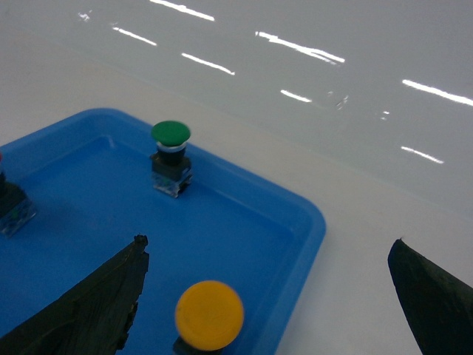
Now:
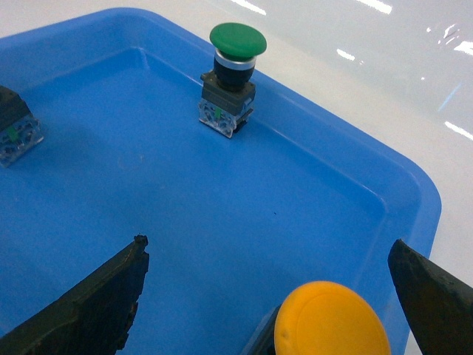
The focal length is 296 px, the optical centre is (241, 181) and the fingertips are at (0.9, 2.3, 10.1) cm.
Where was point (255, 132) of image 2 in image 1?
[196, 190]
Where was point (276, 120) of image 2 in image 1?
[211, 180]
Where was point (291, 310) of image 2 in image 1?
[185, 296]
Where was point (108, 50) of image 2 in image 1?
[83, 140]
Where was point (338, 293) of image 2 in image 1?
[214, 286]
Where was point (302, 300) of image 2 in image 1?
[193, 290]
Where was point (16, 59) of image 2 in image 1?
[15, 157]
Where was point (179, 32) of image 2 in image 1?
[137, 123]
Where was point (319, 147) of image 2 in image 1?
[244, 197]
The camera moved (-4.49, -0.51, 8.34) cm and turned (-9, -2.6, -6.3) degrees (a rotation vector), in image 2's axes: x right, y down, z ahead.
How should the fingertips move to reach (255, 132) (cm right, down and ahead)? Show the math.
In image 1: (196, 190)
Lens distortion: small
With the camera's turn undone = (196, 190) rotated by (9, 2.6, 6.3) degrees = (211, 139)
Disparity in x = 211 - 255 = -44 px
Pixels from centre = 211 - 241 = -30 px
Depth = (focal length * move right - pixels from centre * move ahead) / disparity = (296 * (-4.49) - (-30) * 8.34) / (-44) = (-1329.04 - (-250.2)) / (-44) = -1078.84 / (-44) = 24.5 cm
Right of the camera = (x - centre x) * depth / focal length = (255 - 241) * 24.5 / 296 = 1.2 cm
Down from the camera = (y - centre y) * depth / focal length = (132 - 181) * 24.5 / 296 = -4.1 cm
From the fingertips = (right, down, depth) - fingertips = (1.2, -4.1, 24.5) - (0.9, 2.3, 10.1) = (0.3, -6.4, 14.4) cm
Is that point where the fingertips would close? no
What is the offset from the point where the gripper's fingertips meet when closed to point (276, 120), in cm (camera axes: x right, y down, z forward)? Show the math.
In image 1: (211, 180)
Lens distortion: small
With the camera's turn undone = (211, 180) rotated by (9, 2.6, 6.3) degrees = (227, 131)
Disparity in x = 227 - 276 = -49 px
Pixels from centre = 227 - 241 = -14 px
Depth = (focal length * move right - pixels from centre * move ahead) / disparity = (296 * (-4.49) - (-14) * 8.34) / (-49) = (-1329.04 - (-116.76)) / (-49) = -1212.28 / (-49) = 24.7 cm
Right of the camera = (x - centre x) * depth / focal length = (276 - 241) * 24.7 / 296 = 2.9 cm
Down from the camera = (y - centre y) * depth / focal length = (120 - 181) * 24.7 / 296 = -5.1 cm
From the fingertips = (right, down, depth) - fingertips = (2.9, -5.1, 24.7) - (0.9, 2.3, 10.1) = (2.0, -7.4, 14.6) cm
Is that point where the fingertips would close? no
